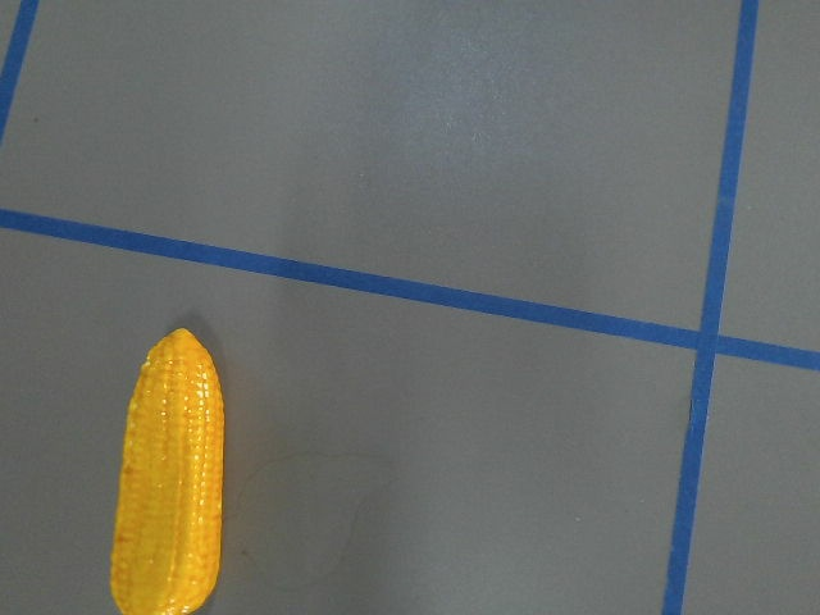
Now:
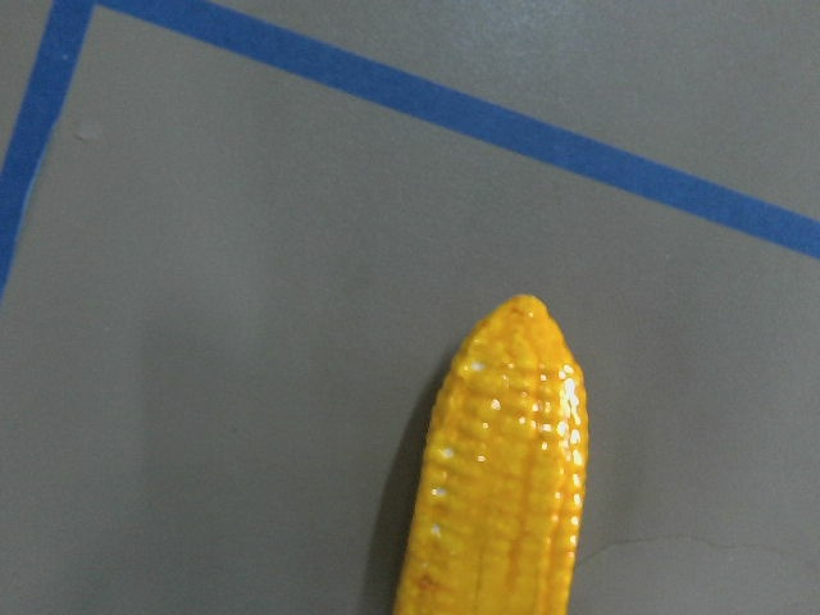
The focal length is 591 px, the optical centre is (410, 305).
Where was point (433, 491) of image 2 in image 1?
[129, 425]
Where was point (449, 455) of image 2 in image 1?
[135, 406]
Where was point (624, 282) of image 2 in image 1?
[256, 318]
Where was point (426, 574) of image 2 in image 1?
[128, 466]
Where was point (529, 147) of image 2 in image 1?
[196, 258]
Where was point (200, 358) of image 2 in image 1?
[40, 386]
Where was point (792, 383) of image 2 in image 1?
[360, 359]
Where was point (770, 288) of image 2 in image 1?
[337, 310]
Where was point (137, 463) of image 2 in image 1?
[11, 446]
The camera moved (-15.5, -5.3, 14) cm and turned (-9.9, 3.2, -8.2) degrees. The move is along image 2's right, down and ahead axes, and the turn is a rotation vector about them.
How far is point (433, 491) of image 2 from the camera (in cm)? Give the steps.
Same point in image 1: (129, 425)
Lens distortion: small
With the camera's turn undone = (129, 425) rotated by (9.9, -3.2, 8.2) degrees = (85, 280)
Disparity in x = 85 - 433 = -348 px
Pixels from centre = 85 - 410 = -325 px
Depth = (focal length * move right - pixels from centre * move ahead) / disparity = (591 * (-15.5) - (-325) * 14) / (-348) = (-9160.5 - (-4550)) / (-348) = -4610.5 / (-348) = 13.2 cm
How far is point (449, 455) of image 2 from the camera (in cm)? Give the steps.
Same point in image 1: (135, 406)
Lens distortion: small
With the camera's turn undone = (135, 406) rotated by (9.9, -3.2, 8.2) degrees = (92, 261)
Disparity in x = 92 - 449 = -357 px
Pixels from centre = 92 - 410 = -318 px
Depth = (focal length * move right - pixels from centre * move ahead) / disparity = (591 * (-15.5) - (-318) * 14) / (-357) = (-9160.5 - (-4452)) / (-357) = -4708.5 / (-357) = 13.2 cm
